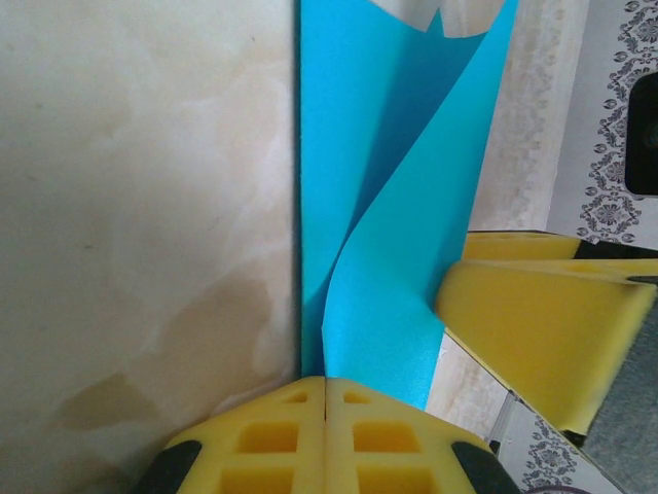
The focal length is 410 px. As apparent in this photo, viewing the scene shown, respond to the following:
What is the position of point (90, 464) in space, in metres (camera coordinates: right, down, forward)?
(-0.032, 0.030, 0.056)

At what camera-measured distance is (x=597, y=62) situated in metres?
0.54

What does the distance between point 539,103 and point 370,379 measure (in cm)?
29.8

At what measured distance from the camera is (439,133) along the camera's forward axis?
9.8 centimetres

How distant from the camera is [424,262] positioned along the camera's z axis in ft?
0.34

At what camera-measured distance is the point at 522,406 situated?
0.68 meters

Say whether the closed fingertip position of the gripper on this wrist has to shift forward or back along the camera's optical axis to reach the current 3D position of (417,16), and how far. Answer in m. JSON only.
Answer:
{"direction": "forward", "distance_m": 0.019}

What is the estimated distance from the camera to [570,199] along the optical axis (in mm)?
590

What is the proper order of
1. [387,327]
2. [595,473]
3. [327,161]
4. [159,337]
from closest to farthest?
[159,337]
[327,161]
[387,327]
[595,473]

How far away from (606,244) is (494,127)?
89 mm

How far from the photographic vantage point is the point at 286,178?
0.08 meters

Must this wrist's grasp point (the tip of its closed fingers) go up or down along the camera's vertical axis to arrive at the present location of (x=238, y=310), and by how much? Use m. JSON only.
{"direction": "up", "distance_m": 0.023}

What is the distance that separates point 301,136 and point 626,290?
0.226ft

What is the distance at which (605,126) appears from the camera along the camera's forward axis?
0.55 m

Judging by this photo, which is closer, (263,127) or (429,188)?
(263,127)

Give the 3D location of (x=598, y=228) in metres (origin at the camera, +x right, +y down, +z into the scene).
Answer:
(0.399, -0.031, 0.578)

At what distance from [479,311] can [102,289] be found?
0.08 m

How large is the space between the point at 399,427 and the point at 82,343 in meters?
0.05

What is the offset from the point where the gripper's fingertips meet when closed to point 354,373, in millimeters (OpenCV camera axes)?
(7, -4, 8)

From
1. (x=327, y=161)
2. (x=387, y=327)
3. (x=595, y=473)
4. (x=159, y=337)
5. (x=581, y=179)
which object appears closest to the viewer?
(x=159, y=337)

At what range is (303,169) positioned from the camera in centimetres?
8.0

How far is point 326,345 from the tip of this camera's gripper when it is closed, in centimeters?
1.2

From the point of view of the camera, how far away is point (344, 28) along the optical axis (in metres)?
0.08

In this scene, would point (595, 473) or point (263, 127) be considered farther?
point (595, 473)

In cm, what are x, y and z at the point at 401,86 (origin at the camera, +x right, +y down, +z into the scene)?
(1.8, -3.8, 9.3)

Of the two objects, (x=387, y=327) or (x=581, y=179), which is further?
(x=581, y=179)
